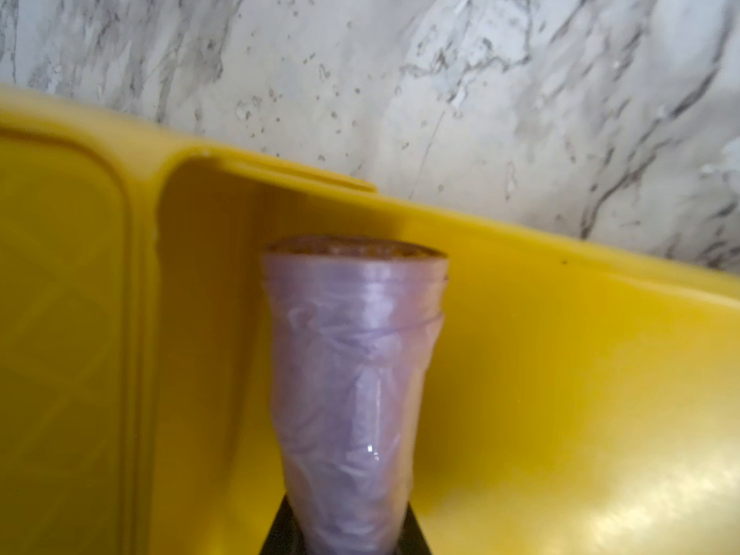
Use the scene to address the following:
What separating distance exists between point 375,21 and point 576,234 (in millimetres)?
77

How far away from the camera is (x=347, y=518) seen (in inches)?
2.45

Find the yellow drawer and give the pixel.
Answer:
[596, 363]

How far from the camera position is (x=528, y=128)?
9.5 centimetres

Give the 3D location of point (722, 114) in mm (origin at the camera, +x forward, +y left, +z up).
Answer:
(81, -70, 30)

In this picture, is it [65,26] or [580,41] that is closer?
[580,41]

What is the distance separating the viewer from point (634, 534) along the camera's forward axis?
0.303 feet

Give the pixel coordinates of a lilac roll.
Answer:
(353, 373)

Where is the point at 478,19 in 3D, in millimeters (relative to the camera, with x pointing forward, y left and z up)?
(97, -26, 60)

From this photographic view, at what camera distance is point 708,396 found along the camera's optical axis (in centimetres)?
8.3

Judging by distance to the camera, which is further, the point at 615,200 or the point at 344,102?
the point at 344,102

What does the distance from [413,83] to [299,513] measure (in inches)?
4.07

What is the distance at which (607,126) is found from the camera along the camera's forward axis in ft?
0.292

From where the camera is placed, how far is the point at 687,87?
0.273 feet

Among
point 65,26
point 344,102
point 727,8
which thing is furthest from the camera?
point 65,26

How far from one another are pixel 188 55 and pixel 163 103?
0.074 ft

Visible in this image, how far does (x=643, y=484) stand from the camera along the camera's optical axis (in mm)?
90

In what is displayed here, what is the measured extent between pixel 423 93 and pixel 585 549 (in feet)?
0.402

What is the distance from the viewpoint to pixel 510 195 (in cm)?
9.9
